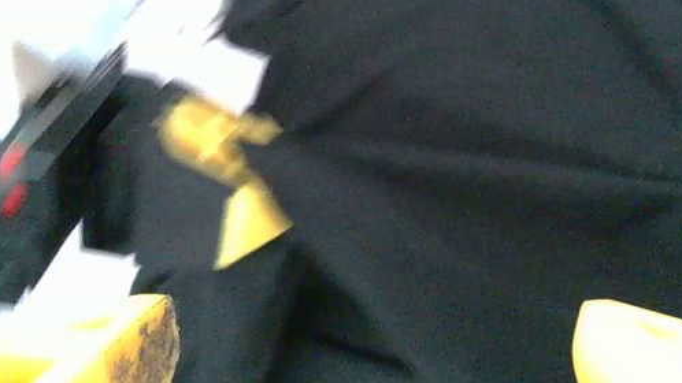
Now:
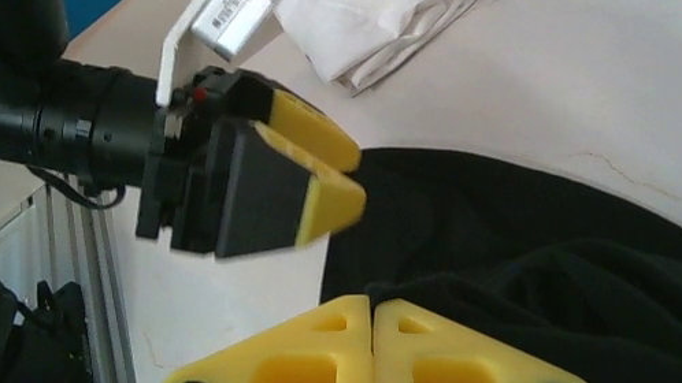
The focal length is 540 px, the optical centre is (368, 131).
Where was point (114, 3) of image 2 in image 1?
out of view
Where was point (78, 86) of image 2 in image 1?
moved
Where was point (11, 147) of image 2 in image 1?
moved
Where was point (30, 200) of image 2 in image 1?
out of view
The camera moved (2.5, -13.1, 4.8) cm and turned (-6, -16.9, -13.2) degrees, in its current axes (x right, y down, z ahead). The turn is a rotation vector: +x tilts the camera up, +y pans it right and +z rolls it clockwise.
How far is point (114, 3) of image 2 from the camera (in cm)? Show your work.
Match in image 1: out of view, so can't triangulate
Depth by eye ≈ 63.7 cm
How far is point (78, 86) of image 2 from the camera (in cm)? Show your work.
Match in image 1: it moved, so can't triangulate
Depth by eye ≈ 25.1 cm
